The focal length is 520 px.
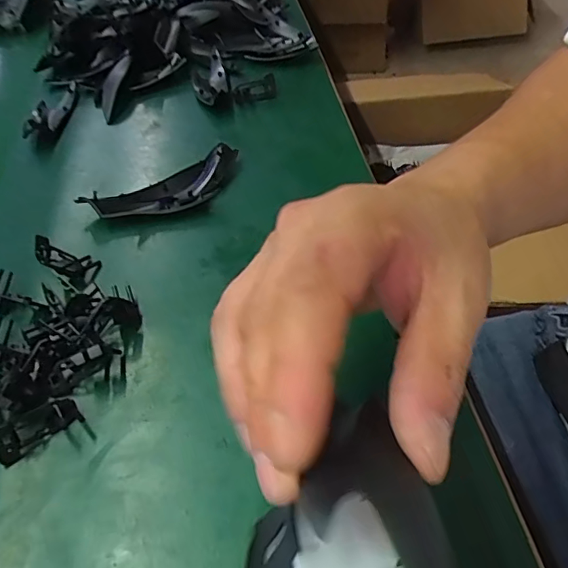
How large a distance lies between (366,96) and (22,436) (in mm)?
940

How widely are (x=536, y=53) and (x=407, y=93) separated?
3.207ft

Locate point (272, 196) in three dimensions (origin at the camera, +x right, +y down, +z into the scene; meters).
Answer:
(-0.009, -0.068, 0.398)

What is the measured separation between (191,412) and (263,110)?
302mm

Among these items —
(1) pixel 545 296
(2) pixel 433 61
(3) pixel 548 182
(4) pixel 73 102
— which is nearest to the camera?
(3) pixel 548 182

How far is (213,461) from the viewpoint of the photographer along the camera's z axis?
260 mm

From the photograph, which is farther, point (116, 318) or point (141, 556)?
point (116, 318)

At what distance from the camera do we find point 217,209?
38.3cm

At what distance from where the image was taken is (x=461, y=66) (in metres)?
1.884

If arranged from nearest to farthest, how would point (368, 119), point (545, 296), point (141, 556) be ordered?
1. point (141, 556)
2. point (545, 296)
3. point (368, 119)

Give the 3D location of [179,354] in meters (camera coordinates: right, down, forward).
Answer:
(-0.061, 0.042, 0.303)

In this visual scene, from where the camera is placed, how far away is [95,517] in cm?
24.5

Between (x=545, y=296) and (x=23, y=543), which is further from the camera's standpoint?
(x=545, y=296)

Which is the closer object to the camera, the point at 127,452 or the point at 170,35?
the point at 127,452

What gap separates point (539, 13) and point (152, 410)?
196.9 centimetres

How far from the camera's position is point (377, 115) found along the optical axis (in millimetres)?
1035

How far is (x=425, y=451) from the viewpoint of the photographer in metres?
0.153

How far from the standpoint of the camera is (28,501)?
0.251 metres

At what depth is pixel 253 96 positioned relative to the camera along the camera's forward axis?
481 millimetres

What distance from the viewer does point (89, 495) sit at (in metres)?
0.252

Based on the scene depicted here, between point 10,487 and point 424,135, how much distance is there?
100.1cm

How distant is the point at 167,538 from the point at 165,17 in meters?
0.488

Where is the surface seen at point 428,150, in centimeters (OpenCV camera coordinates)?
(30.0, -27.9, 107.6)
